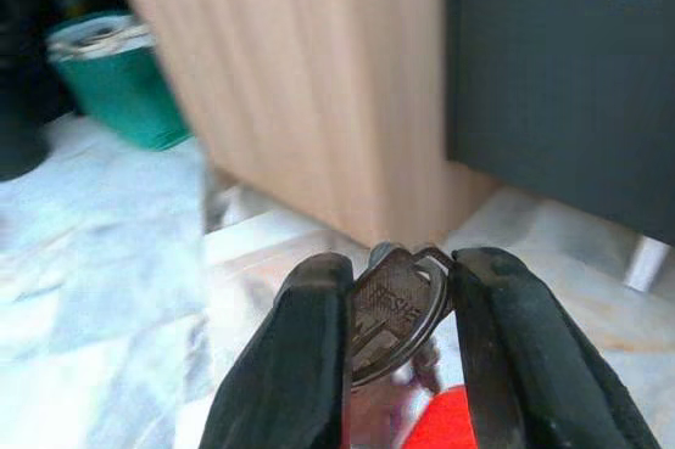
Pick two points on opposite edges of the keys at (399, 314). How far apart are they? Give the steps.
Actual span: about 2.6 cm
Opposite edges: (397, 367), (403, 247)
Span in pixels = sqrt((403 - 397)^2 + (367 - 247)^2) = 120 px
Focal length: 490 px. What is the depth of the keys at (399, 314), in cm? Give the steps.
Distance = focal length * actual span / span in pixels = 490 * 2.6 / 120 = 10.6 cm
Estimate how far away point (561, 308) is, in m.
0.07
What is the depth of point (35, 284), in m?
1.06
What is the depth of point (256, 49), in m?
0.75
